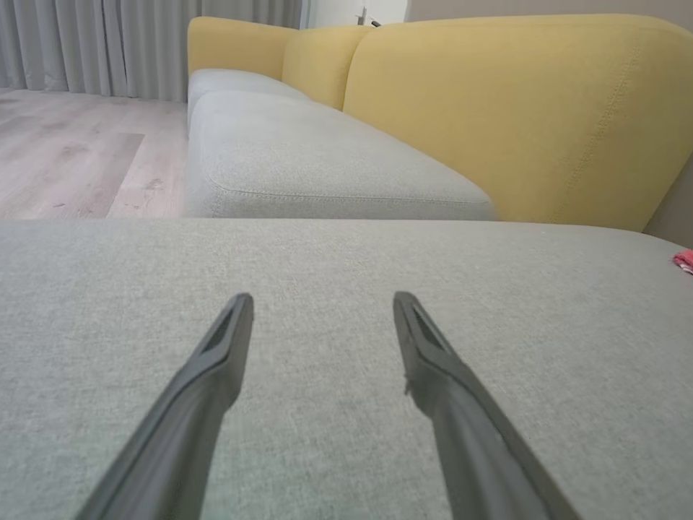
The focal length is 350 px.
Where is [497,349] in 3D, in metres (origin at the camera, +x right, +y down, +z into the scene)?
(0.082, 0.049, 0.196)

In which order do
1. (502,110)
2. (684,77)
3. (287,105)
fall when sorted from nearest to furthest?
(684,77)
(502,110)
(287,105)

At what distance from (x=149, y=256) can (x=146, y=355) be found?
9.8cm

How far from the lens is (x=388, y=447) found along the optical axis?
13.4 cm

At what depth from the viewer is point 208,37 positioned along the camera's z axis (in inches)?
92.08

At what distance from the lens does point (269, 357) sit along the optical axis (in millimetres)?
161

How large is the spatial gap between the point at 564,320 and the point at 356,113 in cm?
129.6

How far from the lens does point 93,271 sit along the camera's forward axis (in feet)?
0.654

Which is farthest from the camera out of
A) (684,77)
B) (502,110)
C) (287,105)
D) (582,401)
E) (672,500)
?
(287,105)

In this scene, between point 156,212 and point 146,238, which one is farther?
point 156,212

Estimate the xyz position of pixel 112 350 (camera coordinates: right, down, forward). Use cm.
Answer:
(-10.6, 4.1, 14.9)

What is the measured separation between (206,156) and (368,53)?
0.963 m

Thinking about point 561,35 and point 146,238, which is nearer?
point 146,238

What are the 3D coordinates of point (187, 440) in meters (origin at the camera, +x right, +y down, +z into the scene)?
(-0.029, 0.033, 0.059)

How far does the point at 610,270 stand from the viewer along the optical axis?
334 mm

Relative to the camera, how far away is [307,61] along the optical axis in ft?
6.256

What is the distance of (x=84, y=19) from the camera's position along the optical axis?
2.523 m

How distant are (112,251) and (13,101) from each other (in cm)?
301.4

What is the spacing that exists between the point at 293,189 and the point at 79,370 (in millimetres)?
415

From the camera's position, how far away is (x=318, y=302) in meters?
0.207

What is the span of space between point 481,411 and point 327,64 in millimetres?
1815

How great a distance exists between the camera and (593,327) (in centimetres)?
23.4

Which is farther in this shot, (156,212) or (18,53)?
(18,53)
